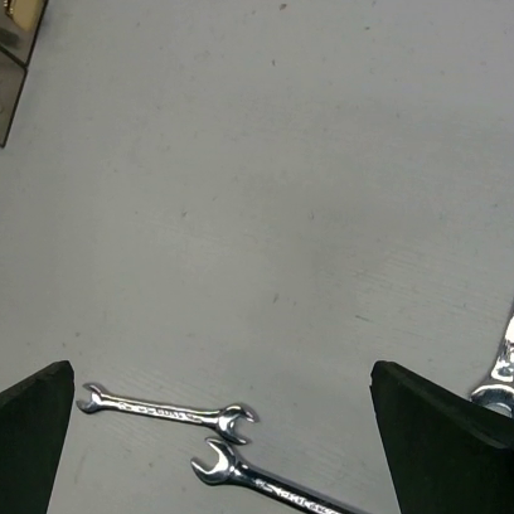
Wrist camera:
Prompt: How far left or right of the fingertips is the silver wrench at column 499, row 394? Use a full sentence.
Response: The sideways correction needed to align the end effector with the silver wrench at column 499, row 394 is 176 mm to the right.

Prompt: How far must the jaws travel forward to reach the level of the silver wrench at column 499, row 394? Use a full sentence.
Response: Along where the gripper points, the separation between its tips and the silver wrench at column 499, row 394 is 79 mm.

